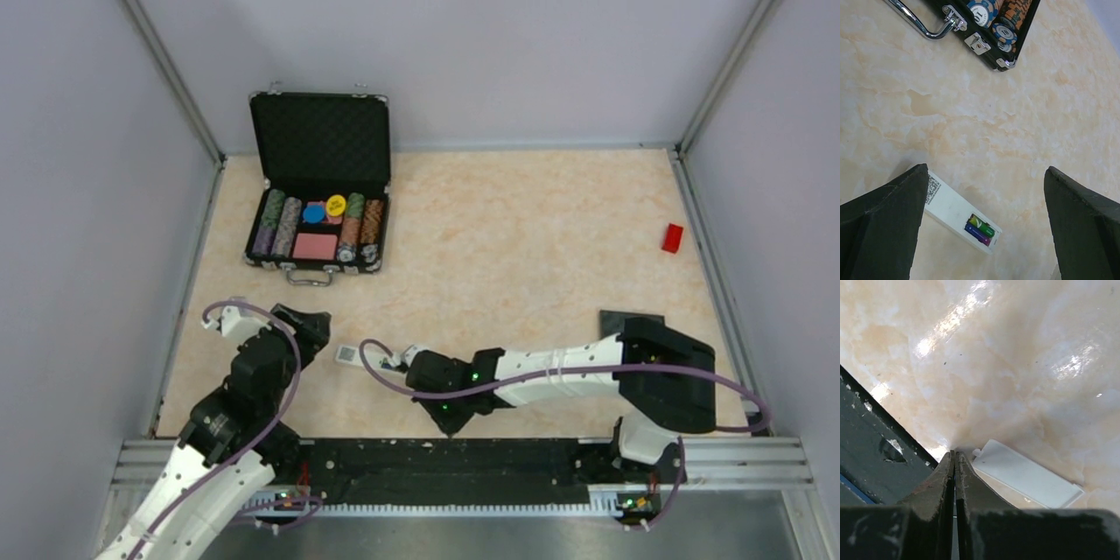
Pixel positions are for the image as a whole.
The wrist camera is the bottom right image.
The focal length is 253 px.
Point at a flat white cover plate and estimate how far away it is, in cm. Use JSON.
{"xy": [1027, 475], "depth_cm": 14.8}
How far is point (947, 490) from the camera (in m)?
0.091
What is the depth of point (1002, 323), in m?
0.110
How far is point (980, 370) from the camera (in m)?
0.122
